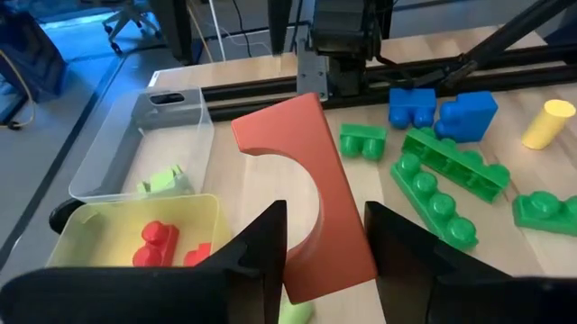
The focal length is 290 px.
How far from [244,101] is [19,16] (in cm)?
259.2

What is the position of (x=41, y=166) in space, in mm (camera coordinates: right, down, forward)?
(-1503, 6, 1741)

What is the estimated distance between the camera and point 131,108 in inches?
18.57

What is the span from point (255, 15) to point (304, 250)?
271.1 centimetres

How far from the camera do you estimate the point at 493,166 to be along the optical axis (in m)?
0.34

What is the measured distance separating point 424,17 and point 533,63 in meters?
1.93

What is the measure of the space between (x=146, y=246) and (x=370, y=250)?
324 millimetres

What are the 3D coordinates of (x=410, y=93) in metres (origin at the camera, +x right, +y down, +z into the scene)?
(0.177, -0.107, 0.431)

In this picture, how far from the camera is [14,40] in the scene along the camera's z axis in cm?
197.0

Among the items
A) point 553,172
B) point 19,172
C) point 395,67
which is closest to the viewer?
point 553,172

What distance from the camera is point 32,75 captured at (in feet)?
6.66

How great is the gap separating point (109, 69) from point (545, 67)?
2703 millimetres

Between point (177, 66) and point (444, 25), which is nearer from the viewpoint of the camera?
point (444, 25)

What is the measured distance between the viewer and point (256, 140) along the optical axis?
0.315 feet

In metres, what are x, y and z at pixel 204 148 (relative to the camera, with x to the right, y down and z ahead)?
(-0.131, -0.026, 0.441)

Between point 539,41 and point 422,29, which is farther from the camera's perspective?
point 422,29

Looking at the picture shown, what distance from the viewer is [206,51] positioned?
2204 mm

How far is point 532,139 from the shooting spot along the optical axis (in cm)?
37.3

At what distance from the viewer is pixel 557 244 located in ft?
1.01

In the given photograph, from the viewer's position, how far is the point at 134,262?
0.33 metres

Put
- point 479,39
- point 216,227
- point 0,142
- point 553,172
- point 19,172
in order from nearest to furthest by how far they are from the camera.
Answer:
point 216,227 < point 553,172 < point 479,39 < point 19,172 < point 0,142

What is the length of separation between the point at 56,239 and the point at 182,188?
58.42 inches

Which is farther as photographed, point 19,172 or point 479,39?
point 19,172
